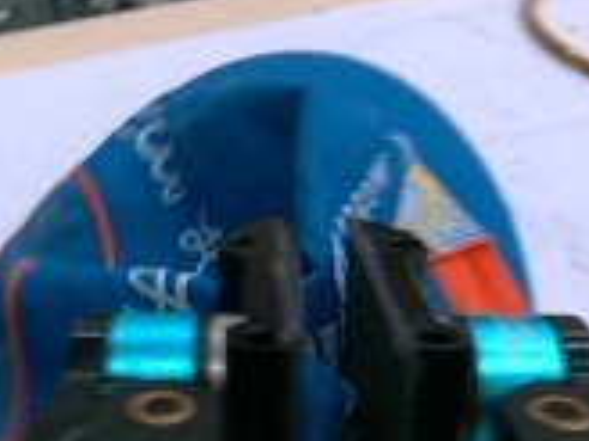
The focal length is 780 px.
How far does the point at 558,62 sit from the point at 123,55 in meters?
0.19

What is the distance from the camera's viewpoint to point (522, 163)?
29.0 centimetres

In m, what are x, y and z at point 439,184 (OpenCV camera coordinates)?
(0.039, -0.010, 0.219)

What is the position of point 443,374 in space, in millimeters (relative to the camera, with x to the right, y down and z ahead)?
(16, 16, 83)

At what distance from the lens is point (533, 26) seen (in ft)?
1.22

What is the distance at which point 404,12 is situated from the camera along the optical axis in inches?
15.28

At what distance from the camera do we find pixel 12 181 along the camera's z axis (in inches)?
10.89

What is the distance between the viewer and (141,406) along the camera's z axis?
0.224ft

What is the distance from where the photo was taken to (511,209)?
268mm

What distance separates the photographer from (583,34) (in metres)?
0.37

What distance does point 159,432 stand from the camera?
65 mm

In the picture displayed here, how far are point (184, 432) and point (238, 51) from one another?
306mm

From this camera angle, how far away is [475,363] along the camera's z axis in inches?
3.29

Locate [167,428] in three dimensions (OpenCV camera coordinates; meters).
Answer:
(-0.011, 0.018, 0.066)
